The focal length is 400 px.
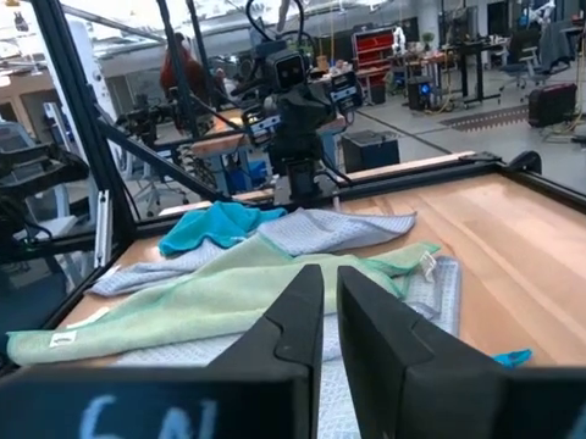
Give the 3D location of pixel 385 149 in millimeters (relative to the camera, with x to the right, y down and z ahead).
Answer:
(592, -450, 2528)

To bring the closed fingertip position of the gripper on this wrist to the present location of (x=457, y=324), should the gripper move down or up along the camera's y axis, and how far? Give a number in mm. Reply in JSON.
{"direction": "down", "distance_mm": 78}

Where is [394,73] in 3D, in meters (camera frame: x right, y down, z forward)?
(1.339, -1.913, 5.155)

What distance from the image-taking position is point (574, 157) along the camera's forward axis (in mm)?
3203

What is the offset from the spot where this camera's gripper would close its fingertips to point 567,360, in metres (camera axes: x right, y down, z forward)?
(0.197, 0.090, 0.188)

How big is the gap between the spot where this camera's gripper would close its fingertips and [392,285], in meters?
0.34

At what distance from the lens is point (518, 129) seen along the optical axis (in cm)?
420.2

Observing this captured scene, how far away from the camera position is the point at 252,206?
2.641 feet

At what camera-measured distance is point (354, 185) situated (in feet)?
2.58

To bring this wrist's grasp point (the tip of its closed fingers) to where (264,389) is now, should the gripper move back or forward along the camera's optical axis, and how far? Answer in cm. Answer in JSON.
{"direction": "back", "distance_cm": 7.5}

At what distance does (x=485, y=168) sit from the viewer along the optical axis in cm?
73.5

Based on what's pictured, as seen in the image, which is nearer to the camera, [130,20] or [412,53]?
[130,20]

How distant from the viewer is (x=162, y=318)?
471mm

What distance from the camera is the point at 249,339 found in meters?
0.07

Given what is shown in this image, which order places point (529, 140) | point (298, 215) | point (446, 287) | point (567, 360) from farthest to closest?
point (529, 140), point (298, 215), point (446, 287), point (567, 360)

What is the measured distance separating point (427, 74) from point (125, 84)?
3637mm

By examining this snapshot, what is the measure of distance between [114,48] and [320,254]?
14.322 feet

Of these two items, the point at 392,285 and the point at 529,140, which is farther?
the point at 529,140

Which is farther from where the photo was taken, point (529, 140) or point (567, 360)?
point (529, 140)

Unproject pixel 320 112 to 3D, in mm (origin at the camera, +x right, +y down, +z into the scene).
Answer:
(40, -156, 577)

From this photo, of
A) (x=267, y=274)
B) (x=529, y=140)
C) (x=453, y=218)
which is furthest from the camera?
(x=529, y=140)

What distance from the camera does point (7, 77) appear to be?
4133 millimetres

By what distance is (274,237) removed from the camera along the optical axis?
629 millimetres

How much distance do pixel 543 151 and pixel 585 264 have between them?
371.4cm

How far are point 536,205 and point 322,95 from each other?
346mm

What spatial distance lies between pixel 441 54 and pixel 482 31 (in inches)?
23.49

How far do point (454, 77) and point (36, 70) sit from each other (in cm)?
489.7
